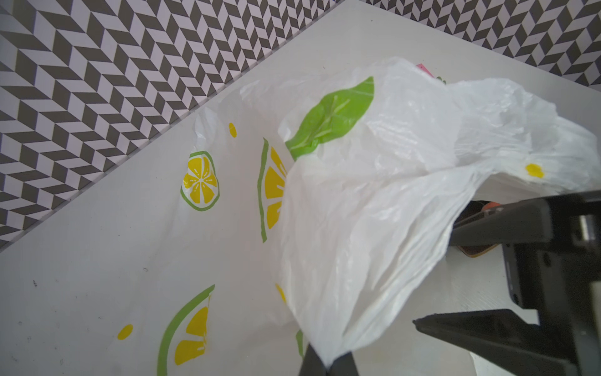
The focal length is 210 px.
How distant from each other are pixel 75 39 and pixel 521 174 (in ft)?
1.84

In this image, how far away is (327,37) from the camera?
533 millimetres

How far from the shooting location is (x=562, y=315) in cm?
10.5

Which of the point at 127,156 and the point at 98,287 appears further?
the point at 127,156

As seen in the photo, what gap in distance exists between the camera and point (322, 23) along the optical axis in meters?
0.56

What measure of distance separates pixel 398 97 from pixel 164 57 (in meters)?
0.49

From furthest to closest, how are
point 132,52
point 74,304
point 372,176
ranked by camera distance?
point 132,52 → point 74,304 → point 372,176

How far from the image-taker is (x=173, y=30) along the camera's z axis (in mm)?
394

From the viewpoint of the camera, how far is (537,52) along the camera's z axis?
453 millimetres

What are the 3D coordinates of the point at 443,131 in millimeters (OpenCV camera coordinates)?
(64, -32, 105)

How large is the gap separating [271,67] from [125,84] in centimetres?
28.8

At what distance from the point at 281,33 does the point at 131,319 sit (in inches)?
24.76

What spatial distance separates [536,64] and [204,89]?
744 millimetres

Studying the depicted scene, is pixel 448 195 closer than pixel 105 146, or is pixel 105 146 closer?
pixel 448 195

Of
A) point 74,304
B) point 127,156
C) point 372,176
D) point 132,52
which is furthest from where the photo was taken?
point 127,156

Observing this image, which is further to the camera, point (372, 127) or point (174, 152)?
point (174, 152)

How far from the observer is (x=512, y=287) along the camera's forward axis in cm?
13.4

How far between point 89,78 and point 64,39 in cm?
5.0

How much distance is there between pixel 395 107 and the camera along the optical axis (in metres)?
0.10

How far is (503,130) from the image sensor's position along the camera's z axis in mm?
141

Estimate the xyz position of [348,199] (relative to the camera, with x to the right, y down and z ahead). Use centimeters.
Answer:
(1.2, 0.0, 7.5)

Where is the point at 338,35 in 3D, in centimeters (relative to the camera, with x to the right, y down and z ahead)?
(6.3, -38.7, 53.3)

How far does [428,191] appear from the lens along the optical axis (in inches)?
3.20
